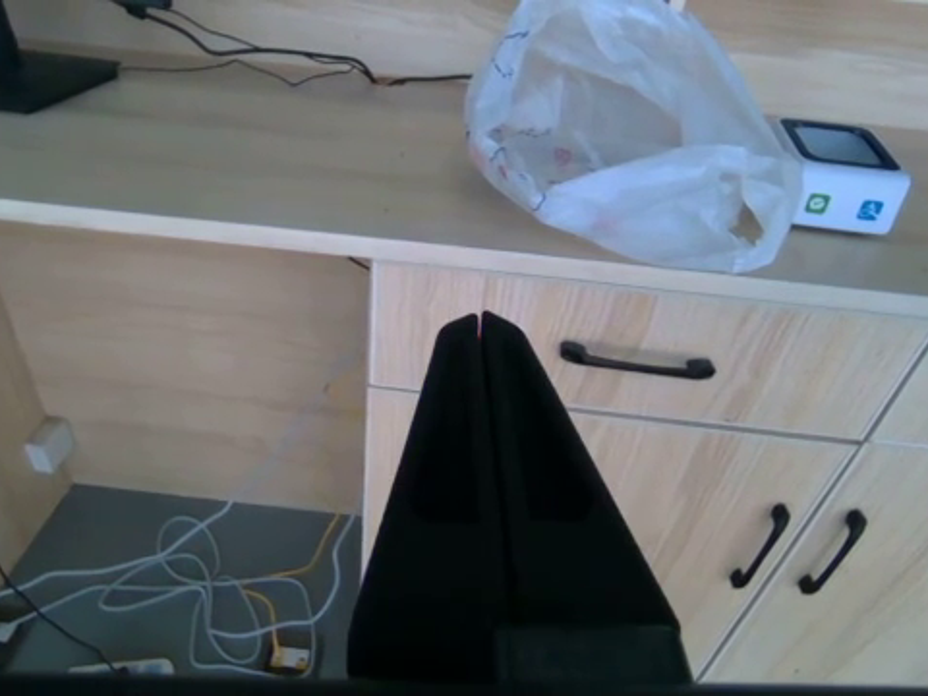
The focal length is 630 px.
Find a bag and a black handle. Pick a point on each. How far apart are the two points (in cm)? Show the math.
Bag: pixel (625, 144), depth ~ 65.8 cm
Black handle: pixel (741, 577), depth ~ 71.3 cm
Gap in the image plane ~ 49.6 cm
Depth gap = 71.3 - 65.8 = 5.5 cm
Straight-line distance = sqrt(gap in the image plane**2 + depth gap**2) = sqrt(49.6**2 + 5.5**2) = 49.9 cm
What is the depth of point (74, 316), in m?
1.202
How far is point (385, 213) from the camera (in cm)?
52.4
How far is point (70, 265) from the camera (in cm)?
113.2
